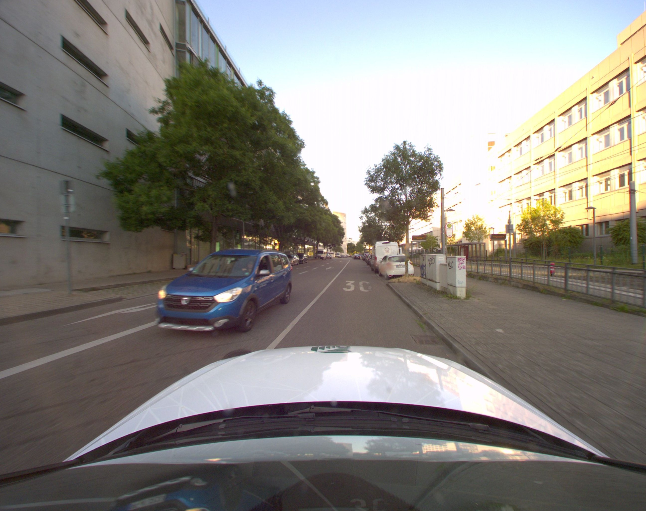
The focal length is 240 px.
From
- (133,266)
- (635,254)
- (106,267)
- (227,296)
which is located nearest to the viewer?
(227,296)

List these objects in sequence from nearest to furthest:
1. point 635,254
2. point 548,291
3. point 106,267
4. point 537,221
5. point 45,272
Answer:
1. point 548,291
2. point 45,272
3. point 106,267
4. point 635,254
5. point 537,221

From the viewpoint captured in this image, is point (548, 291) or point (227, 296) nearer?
point (227, 296)

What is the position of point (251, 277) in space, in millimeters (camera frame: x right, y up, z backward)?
(-1627, -502, -5177)

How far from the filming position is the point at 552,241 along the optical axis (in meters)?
28.6

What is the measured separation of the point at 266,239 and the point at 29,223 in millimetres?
25615

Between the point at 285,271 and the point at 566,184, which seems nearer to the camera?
the point at 285,271

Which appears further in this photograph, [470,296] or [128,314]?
[470,296]

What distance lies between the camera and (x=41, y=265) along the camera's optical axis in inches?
344

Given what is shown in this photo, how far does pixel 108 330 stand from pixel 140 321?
0.77m

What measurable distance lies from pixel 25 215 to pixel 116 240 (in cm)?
375

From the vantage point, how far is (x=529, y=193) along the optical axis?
122 feet

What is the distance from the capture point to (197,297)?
14.1ft

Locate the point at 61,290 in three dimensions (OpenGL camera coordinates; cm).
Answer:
(-911, -124, -827)

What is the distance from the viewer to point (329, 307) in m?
7.38

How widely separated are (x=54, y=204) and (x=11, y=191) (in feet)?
4.06

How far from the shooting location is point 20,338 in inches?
177

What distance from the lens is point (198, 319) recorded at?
417 cm

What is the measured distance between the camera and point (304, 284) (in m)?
13.0

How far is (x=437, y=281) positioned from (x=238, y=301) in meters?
7.81

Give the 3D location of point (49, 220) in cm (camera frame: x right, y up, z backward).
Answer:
(-1038, 124, -904)

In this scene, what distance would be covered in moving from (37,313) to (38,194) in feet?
18.3

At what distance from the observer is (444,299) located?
7.85m
